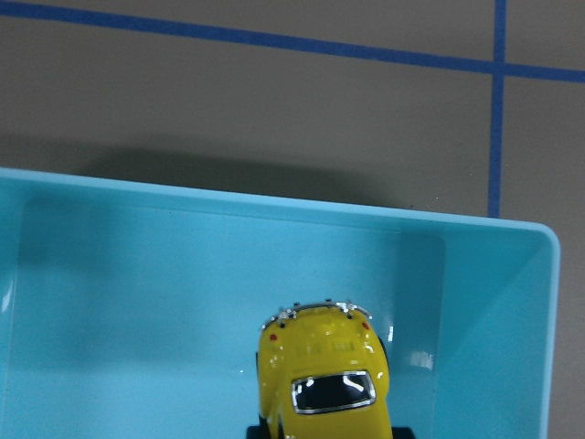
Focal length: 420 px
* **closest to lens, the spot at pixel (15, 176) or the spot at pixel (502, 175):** The spot at pixel (15, 176).
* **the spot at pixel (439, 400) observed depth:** 31.5 centimetres.
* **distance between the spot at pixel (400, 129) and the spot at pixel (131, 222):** 20.8 centimetres.
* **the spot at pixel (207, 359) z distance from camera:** 29.6 centimetres.
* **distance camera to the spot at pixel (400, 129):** 32.1 centimetres.
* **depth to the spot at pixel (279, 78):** 30.8 centimetres.
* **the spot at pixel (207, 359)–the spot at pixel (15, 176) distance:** 17.2 centimetres.
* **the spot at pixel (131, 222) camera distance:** 29.0 centimetres.
